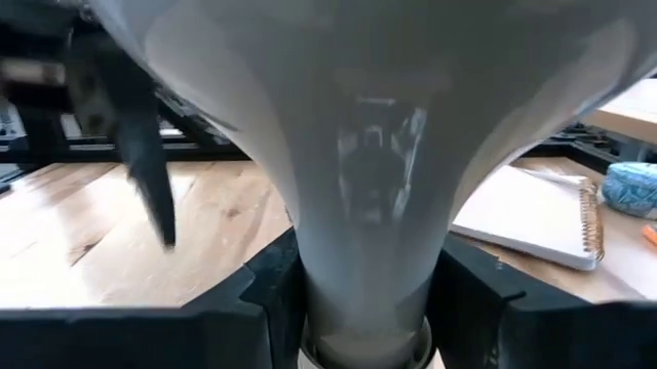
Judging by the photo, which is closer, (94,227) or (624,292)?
(624,292)

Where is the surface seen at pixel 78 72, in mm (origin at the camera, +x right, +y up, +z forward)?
(-95, 43, 125)

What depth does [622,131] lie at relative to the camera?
0.439m

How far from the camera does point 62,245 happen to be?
27.5 centimetres

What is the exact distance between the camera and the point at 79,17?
127 mm

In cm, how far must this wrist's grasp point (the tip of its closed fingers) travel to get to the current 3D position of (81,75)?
12.3

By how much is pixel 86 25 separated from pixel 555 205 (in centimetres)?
35.2

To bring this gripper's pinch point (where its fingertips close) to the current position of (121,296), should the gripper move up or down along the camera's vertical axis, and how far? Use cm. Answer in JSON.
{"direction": "down", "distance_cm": 5.7}

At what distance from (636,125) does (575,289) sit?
0.335m

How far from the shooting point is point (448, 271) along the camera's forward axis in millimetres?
78

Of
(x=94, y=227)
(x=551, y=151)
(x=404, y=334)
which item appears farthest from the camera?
(x=551, y=151)

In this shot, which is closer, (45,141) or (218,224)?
(218,224)

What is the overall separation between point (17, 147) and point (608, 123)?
0.817 metres

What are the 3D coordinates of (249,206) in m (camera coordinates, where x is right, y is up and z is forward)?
(-0.080, -0.022, 0.341)

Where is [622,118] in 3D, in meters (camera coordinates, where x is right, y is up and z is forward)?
(0.391, 0.088, 0.437)

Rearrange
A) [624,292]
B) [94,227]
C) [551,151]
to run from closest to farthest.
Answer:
[624,292]
[94,227]
[551,151]

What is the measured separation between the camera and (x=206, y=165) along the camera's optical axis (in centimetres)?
44.9

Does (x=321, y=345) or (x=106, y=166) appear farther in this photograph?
(x=106, y=166)

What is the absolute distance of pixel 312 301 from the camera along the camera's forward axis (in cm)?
7.9

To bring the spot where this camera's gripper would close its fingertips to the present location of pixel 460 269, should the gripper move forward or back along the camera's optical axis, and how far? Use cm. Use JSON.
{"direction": "back", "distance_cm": 3.7}

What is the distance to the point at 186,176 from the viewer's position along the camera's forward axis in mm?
412

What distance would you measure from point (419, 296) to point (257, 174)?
36.3 centimetres

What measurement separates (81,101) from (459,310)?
0.527ft

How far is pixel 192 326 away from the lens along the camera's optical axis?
0.035 meters

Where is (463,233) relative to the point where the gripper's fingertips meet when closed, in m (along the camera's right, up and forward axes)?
(0.100, -0.021, 0.163)

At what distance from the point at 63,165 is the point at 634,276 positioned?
0.627 meters

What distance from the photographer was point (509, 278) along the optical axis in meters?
0.066
